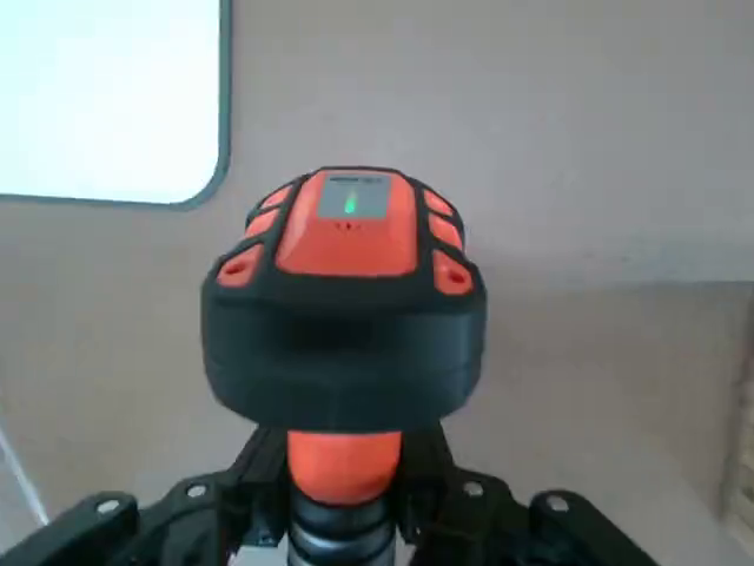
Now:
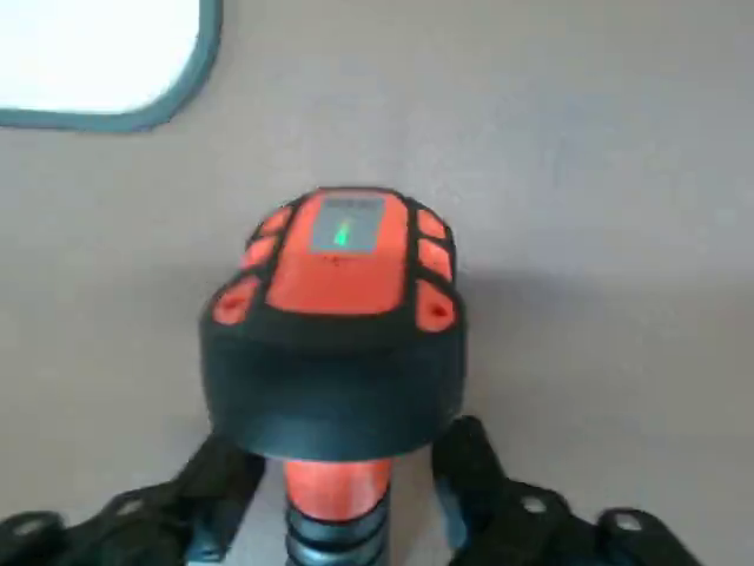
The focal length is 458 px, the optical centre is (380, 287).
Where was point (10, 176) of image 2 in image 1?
[110, 235]
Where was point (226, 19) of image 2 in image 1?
[230, 147]
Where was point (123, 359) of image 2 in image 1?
[175, 337]
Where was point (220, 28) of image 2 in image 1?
[227, 152]
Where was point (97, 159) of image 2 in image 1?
[159, 225]
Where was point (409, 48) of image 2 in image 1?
[333, 163]
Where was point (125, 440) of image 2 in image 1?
[177, 384]
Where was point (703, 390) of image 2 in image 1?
[506, 354]
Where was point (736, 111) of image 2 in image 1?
[517, 198]
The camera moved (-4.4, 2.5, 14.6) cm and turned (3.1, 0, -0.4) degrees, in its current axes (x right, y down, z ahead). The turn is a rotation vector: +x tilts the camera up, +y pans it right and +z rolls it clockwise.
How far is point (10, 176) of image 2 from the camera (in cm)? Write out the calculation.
Same point in image 1: (110, 235)
Lens distortion: small
Without the rotation = (110, 235) rotated by (-3.1, 0, 0.4) degrees = (112, 258)
Shift in x = 112 - 10 = 102 px
Pixels from centre = 112 - 380 = -268 px
Depth = (focal length * move right - pixels from centre * move ahead) / shift = (458 * (-4.4) - (-268) * 14.6) / 102 = (-2015.2 - (-3912.8)) / 102 = 1897.6 / 102 = 18.6 cm
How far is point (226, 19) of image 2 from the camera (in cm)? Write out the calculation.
Same point in image 1: (230, 147)
Lens distortion: small
Without the rotation = (230, 147) rotated by (-3.1, 0, 0.4) degrees = (233, 173)
Shift in y = 173 - 19 = 154 px
Pixels from centre = 173 - 287 = -114 px
Depth = (focal length * move down - pixels from centre * move ahead) / shift = (458 * 2.5 - (-114) * 14.6) / 154 = (1145 - (-1664.4)) / 154 = 2809.4 / 154 = 18.2 cm
